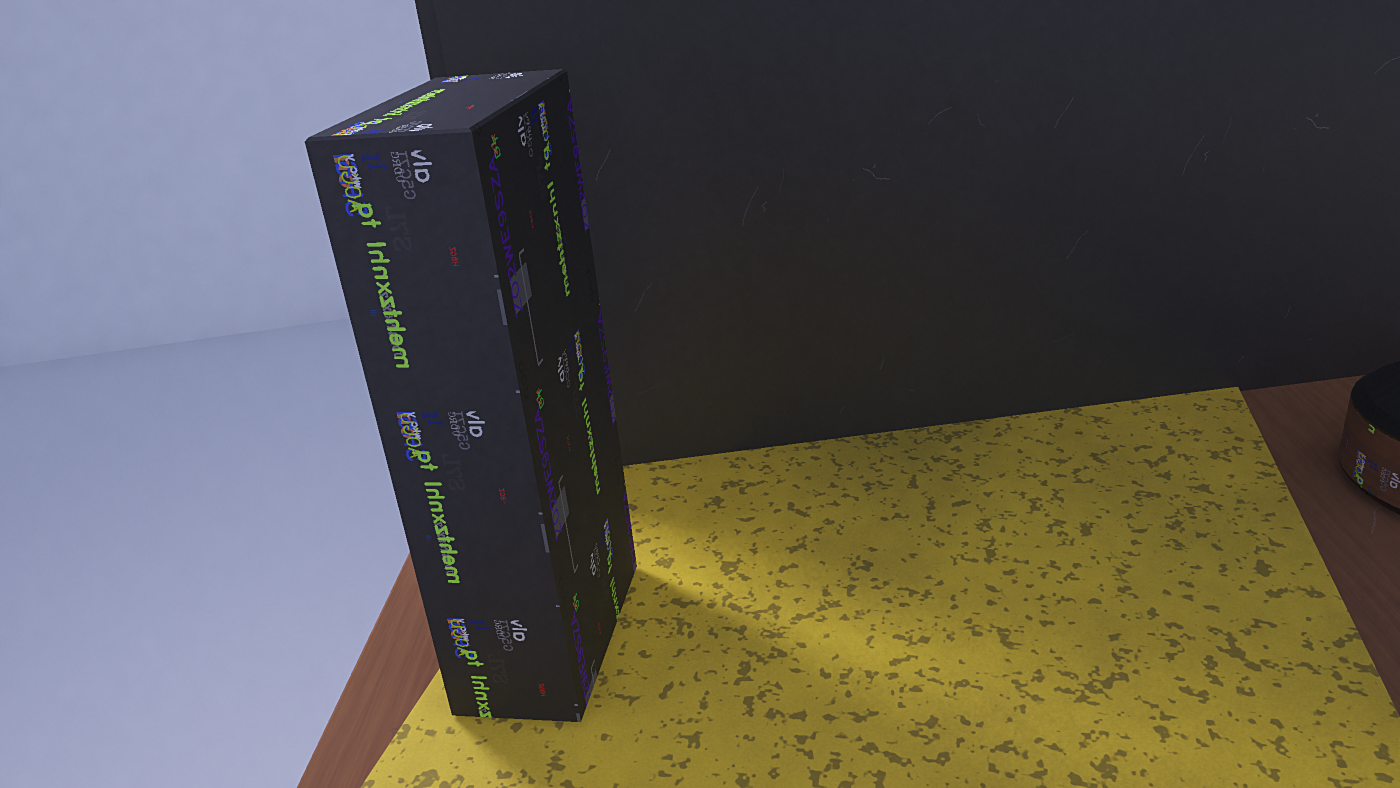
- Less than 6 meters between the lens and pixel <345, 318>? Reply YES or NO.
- YES
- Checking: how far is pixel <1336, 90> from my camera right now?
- about 0.414 meters
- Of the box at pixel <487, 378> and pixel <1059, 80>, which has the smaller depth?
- the box at pixel <487, 378>
